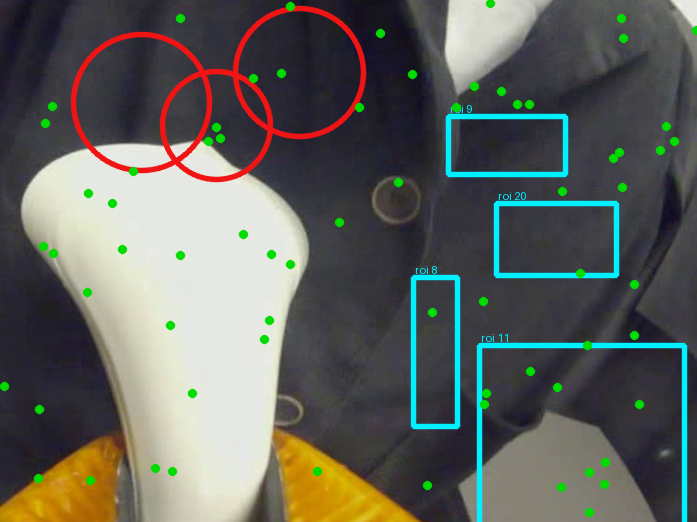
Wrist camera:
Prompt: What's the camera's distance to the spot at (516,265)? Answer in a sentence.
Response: The depth is 22.0 centimeters.

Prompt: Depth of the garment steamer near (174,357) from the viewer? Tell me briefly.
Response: 11.2 centimeters, roughly.

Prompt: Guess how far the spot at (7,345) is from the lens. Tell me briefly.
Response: Around 15.8 centimeters.

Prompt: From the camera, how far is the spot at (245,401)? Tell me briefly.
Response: Estimated at 11.8 centimeters.

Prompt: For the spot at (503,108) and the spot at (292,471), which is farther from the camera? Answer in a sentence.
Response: The spot at (503,108) is farther.

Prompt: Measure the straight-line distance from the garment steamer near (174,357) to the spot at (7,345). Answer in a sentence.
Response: They're about 11.4 centimeters apart.

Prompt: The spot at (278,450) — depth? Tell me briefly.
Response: 12.5 centimeters.

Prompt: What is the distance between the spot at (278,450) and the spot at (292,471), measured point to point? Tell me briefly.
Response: Best guess: 1.2 centimeters.

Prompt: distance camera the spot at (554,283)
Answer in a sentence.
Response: It's about 23.0 centimeters away.

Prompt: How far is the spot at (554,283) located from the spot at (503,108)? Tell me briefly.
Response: Looks like 10.7 centimeters.

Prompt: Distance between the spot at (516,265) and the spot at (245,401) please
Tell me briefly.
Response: ~15.8 centimeters

